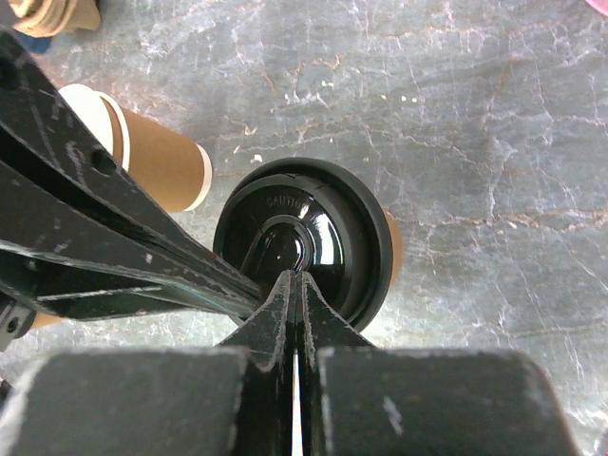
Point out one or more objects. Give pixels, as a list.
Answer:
- small brown kraft paper cup (394, 249)

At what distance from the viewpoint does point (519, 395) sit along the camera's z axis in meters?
0.032

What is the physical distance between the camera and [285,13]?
0.933 feet

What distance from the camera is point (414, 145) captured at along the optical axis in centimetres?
23.5

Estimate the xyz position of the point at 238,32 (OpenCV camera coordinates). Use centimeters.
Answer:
(-5.2, -16.2, 30.6)

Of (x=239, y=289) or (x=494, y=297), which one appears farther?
(x=494, y=297)

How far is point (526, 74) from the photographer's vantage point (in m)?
0.207

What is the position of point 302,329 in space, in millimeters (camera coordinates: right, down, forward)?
(0, 24, 91)

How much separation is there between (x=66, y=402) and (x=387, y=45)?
0.265 m

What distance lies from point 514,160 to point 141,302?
20.7cm

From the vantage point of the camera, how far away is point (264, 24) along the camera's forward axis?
11.56 inches

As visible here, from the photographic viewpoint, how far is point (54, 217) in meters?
0.105

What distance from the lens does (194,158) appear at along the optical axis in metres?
0.297

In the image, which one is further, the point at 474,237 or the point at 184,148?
the point at 184,148

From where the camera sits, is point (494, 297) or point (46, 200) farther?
point (494, 297)

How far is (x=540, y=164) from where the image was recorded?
20.3 cm

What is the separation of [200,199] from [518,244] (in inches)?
9.32

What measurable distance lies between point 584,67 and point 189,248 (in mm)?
219
